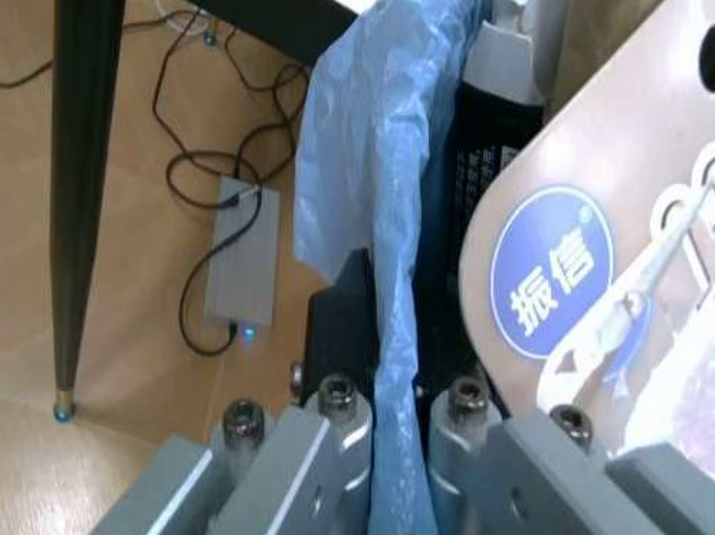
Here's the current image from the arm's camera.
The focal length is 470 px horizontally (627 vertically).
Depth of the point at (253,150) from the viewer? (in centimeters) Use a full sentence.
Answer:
From where the picture was taken, the point at (253,150) is about 112.3 cm away.
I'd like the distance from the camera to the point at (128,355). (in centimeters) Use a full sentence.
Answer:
From where the picture was taken, the point at (128,355) is about 84.8 cm away.
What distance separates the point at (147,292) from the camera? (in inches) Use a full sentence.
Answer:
The depth of the point at (147,292) is 35.5 in.
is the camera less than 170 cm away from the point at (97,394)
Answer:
yes
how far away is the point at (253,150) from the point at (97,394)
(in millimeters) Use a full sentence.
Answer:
In the real scene, the point at (97,394) and the point at (253,150) are separated by 540 mm, point to point.
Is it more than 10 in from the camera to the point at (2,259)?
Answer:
yes
